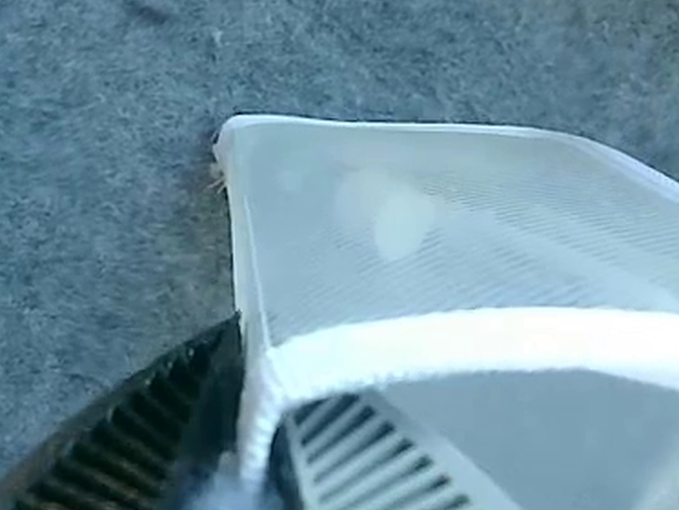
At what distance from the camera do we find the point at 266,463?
0.110 metres

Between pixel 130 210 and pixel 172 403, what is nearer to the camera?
pixel 172 403

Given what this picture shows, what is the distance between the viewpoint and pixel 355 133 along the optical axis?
294 millimetres

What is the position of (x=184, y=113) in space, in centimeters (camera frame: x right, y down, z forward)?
(-5.7, -5.3, 30.1)

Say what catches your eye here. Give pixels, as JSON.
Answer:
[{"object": "pouch", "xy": [505, 261]}]

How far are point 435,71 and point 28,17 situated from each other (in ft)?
0.507

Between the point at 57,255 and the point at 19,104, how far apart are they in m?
0.059

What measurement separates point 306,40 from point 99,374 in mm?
144

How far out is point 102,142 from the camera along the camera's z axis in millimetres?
298

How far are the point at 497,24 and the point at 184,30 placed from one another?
11.7 cm

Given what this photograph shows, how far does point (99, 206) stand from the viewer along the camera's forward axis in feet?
0.970

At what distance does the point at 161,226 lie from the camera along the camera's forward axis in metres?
0.296

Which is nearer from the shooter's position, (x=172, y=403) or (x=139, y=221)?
(x=172, y=403)

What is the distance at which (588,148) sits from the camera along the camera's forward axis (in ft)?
1.007

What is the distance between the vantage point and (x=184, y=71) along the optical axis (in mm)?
302

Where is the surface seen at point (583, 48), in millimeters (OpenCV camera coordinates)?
(90, -77, 311)

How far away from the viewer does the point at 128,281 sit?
294mm
